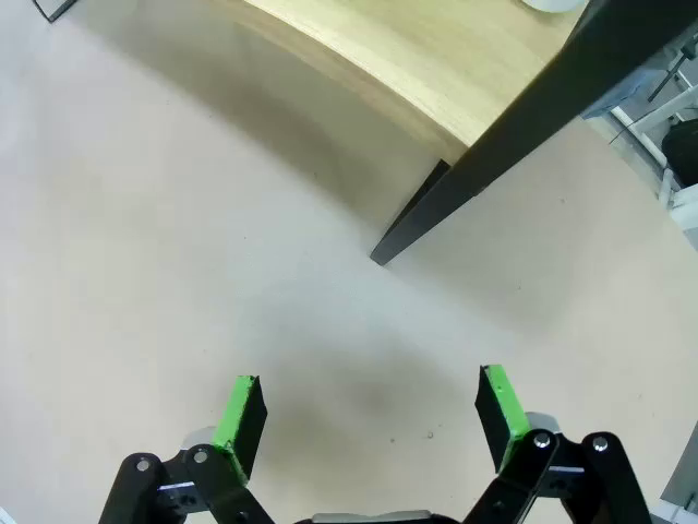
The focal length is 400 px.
Operator: From this vantage point, how far off is the spot at 260,233? I need it in centimeters.
Robot: roughly 25.2 centimeters
Operator: From this vantage point, how far off is the spot at 668,306? I need it in centimeters.
Robot: roughly 28.7 centimeters
Operator: From this vantage point, how far off is the spot at 552,210? I need it in centimeters.
Robot: roughly 28.1 centimeters
Operator: From this vantage point, how far off is the spot at 137,499? I need it in centimeters.
Robot: roughly 7.7 centimeters
